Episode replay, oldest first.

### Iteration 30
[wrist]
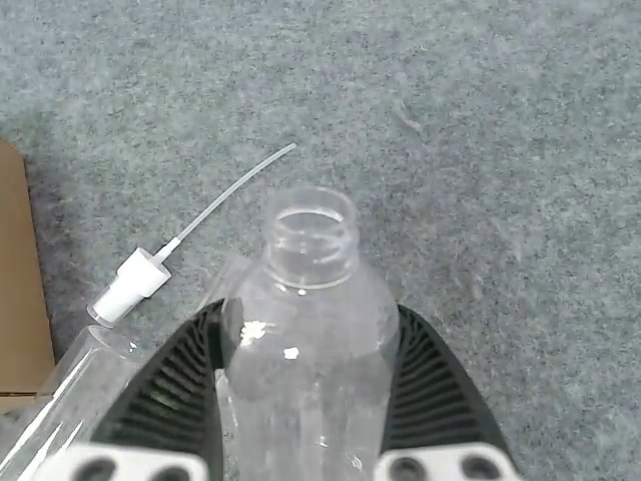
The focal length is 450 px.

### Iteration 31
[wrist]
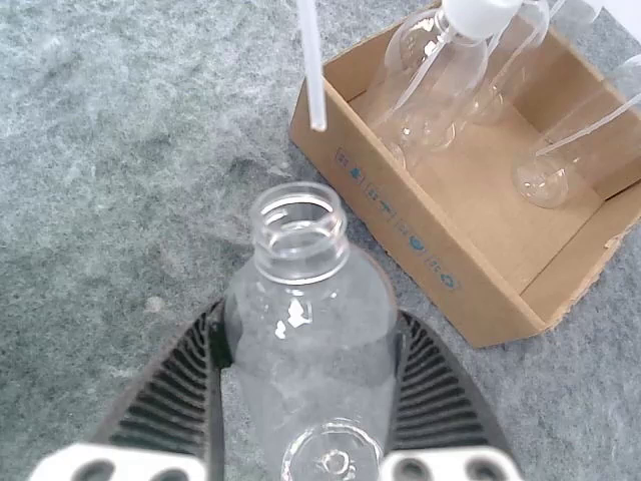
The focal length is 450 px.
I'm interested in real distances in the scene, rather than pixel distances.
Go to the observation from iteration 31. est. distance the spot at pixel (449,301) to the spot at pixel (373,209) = 6.0 cm
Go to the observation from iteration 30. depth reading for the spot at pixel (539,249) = 23.6 cm
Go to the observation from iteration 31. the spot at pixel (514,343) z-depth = 23.9 cm
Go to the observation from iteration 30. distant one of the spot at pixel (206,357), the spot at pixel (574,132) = The spot at pixel (574,132)
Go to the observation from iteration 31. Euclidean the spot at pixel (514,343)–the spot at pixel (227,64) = 22.4 cm
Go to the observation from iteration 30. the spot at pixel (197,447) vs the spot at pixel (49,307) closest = The spot at pixel (197,447)
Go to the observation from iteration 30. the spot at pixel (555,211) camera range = 24.1 cm
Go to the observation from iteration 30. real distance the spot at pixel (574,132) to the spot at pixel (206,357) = 23.7 cm
